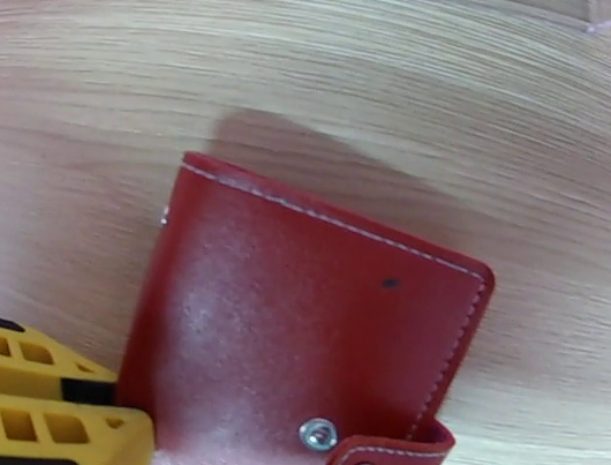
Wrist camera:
Along the viewing direction, how far away is point x=185, y=368? No need to be exact.
Answer:
Around 11 cm.
I'm trying to figure out if point x=216, y=357 or point x=0, y=65 is closer to the camera. Which?
Answer:
Point x=216, y=357.
Measure how far point x=216, y=357 and point x=424, y=120 are from each other. No need to be exact.
Answer:
Around 7 cm.
At what distance from the camera does point x=340, y=222 appear? No need to be exact.
Answer:
Around 10 cm.
How much distance separates the camera from point x=0, y=366? No need to be exact.
Answer:
Around 10 cm.
Camera-to-point x=424, y=120 range? No need to be exact.
Answer:
Around 11 cm.
